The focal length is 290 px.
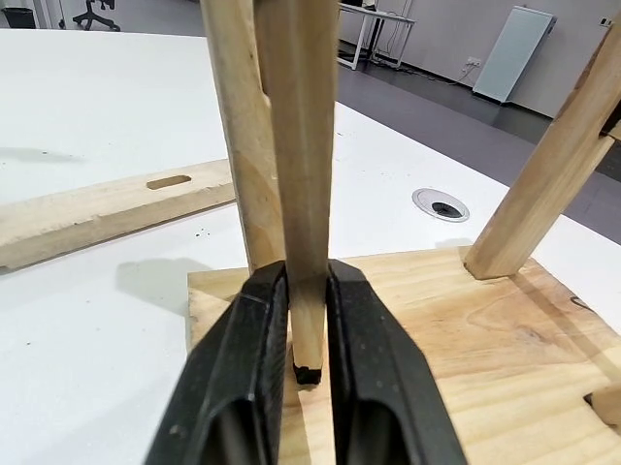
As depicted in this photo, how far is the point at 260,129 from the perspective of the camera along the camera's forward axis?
0.09m

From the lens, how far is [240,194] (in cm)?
10.3

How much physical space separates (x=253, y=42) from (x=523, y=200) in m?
0.17

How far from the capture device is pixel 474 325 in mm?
163

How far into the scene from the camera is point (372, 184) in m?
0.31

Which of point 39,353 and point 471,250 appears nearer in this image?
point 39,353

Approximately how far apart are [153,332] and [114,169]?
0.17 m

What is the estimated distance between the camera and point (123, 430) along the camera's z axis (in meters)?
0.11

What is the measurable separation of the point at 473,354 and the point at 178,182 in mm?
218

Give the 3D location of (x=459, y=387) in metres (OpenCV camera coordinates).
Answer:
(0.068, 0.063, 0.133)

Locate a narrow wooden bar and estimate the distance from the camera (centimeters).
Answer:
(297, 145), 6.7 centimeters

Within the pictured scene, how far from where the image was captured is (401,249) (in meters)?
0.24

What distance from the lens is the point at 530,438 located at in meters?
0.12

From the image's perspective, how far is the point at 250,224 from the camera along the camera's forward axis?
109 millimetres

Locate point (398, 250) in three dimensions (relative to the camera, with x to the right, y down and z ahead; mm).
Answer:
(71, 1, 234)

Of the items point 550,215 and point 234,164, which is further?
point 550,215

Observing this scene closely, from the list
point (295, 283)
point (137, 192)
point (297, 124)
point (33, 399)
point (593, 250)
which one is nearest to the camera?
point (297, 124)

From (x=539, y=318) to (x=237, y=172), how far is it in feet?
0.63
